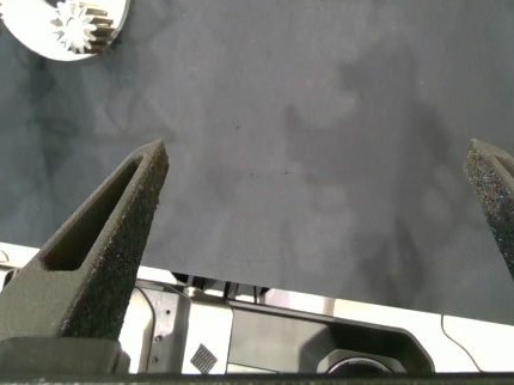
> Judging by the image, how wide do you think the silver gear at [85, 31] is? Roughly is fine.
4 centimetres
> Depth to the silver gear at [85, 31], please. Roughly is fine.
31 centimetres
